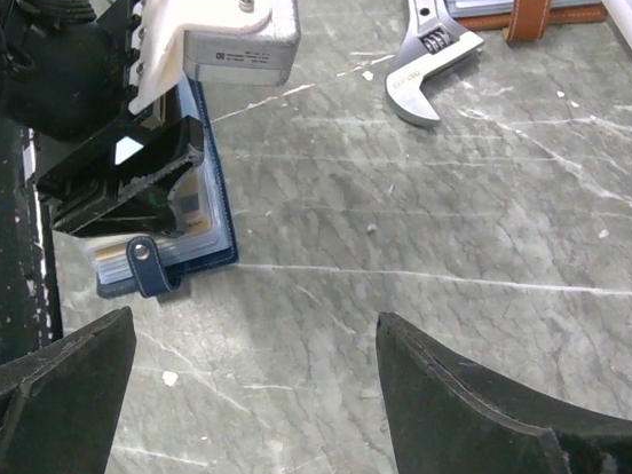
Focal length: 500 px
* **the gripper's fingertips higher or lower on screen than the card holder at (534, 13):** Lower.
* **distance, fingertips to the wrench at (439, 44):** 26 centimeters.
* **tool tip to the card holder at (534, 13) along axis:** 23 centimeters.
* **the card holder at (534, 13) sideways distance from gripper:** 17 centimeters to the right.
